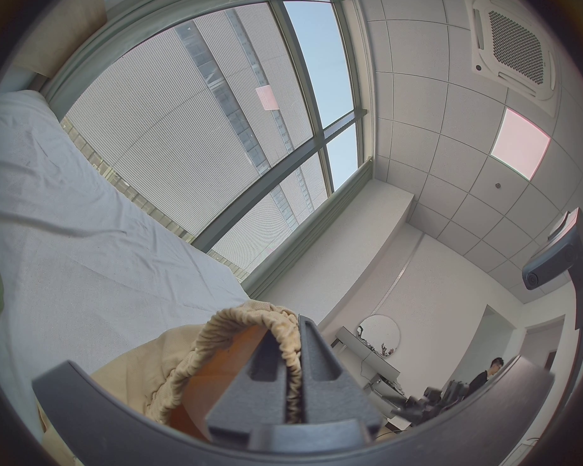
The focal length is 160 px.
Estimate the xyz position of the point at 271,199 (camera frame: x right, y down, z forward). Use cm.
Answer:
(-19.7, -33.2, 159.7)

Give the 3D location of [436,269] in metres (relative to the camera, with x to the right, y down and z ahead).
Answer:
(2.457, 0.622, 2.166)

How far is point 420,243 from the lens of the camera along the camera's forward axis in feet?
8.083

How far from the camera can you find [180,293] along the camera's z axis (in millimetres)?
558

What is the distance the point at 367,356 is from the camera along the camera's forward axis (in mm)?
1662

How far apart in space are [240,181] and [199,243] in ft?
2.116

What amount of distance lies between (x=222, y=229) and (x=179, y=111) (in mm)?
942

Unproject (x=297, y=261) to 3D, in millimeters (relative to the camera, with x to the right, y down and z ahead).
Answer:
(86, 391, 2187)

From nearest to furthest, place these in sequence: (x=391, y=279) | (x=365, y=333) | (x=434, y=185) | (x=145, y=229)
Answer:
(x=145, y=229)
(x=434, y=185)
(x=365, y=333)
(x=391, y=279)

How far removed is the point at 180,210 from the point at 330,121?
1.857 meters

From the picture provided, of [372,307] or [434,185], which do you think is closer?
[434,185]

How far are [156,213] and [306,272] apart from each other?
174.5 centimetres

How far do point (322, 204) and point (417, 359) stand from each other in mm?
2679

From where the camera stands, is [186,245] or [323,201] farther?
[323,201]

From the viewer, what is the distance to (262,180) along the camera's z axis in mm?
1464

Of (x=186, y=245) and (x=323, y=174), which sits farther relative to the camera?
(x=323, y=174)

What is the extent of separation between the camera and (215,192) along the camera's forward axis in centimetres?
125.4

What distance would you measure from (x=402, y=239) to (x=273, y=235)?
7.664ft

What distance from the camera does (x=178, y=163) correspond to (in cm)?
93.6

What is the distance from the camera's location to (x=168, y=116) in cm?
72.6

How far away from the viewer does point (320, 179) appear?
2.020m

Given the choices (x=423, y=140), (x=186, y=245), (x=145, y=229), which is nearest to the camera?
(x=145, y=229)

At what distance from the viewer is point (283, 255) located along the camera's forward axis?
1906mm
